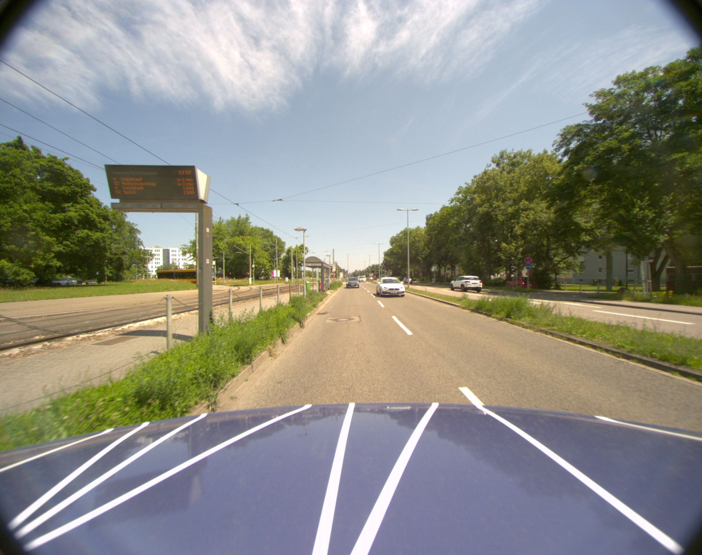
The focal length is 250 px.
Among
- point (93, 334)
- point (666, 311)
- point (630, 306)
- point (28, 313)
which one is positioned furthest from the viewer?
point (630, 306)

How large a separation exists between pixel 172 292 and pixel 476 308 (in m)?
24.4

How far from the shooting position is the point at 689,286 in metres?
16.7

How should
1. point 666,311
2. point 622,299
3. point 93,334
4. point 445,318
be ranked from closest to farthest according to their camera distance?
point 93,334 < point 445,318 < point 666,311 < point 622,299

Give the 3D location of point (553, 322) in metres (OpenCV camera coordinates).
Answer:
(5.29, 1.10, 6.48)

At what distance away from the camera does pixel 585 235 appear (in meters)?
22.9

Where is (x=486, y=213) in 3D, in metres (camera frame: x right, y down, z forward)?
(18.28, -9.07, 33.70)

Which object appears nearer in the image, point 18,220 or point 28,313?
point 28,313

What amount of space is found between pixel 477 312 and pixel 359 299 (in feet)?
29.6

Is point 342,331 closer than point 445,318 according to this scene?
Yes

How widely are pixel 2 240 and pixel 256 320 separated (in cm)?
3149

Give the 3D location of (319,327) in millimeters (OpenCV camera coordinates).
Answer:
(-1084, 1581, 8240)

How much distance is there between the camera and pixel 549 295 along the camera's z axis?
2018cm

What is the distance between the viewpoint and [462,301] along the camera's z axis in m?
13.2

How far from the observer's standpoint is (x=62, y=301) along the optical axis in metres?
13.9

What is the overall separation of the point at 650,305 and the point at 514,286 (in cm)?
1341

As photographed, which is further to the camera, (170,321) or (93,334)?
(170,321)

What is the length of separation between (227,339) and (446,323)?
6571 mm

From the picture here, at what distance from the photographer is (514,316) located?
7.71 m

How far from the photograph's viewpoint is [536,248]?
26803mm

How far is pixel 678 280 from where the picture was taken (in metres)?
16.9

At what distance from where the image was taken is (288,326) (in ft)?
23.5

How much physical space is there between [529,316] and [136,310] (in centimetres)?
1604
